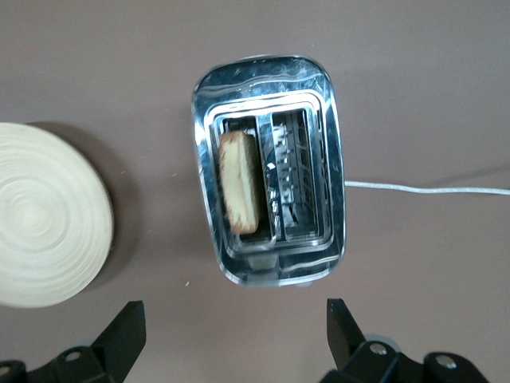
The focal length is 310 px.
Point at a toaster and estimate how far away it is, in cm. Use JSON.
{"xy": [268, 96], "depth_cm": 31.1}
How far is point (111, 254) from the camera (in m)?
0.542
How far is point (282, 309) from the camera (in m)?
0.561
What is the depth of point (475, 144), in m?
0.501
